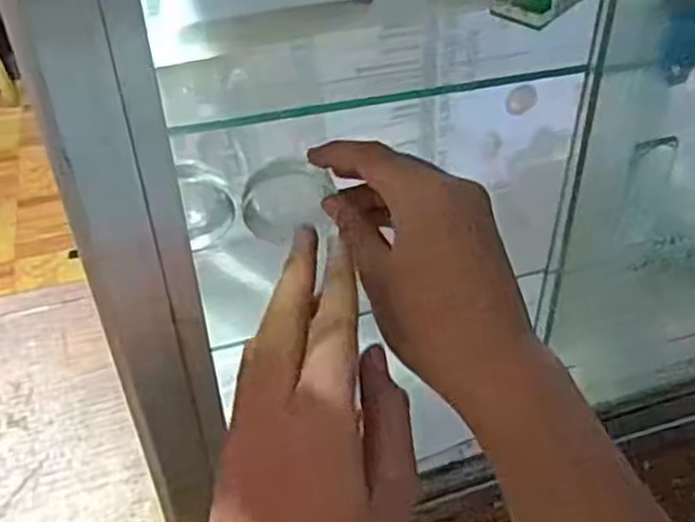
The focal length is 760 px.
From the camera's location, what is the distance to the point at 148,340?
0.355 metres

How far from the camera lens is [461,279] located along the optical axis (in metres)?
0.366

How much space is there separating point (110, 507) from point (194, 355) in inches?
10.21

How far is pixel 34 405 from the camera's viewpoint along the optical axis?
643 millimetres

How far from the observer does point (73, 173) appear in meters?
0.284

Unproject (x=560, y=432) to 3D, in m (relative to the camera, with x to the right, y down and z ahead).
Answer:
(0.099, 0.077, 0.352)

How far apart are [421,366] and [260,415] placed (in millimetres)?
89

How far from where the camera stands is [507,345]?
36.1 cm

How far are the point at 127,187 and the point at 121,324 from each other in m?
0.077

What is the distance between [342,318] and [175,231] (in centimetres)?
8.0

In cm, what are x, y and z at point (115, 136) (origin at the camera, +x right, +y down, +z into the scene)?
(-8.2, -4.6, 27.9)

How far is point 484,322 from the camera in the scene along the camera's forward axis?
14.28 inches

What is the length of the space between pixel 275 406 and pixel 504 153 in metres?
0.465

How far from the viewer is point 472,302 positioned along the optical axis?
365 mm

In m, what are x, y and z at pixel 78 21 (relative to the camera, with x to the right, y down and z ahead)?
(-0.086, -0.079, 0.248)

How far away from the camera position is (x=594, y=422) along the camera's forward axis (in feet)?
1.168

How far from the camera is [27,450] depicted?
0.615 meters
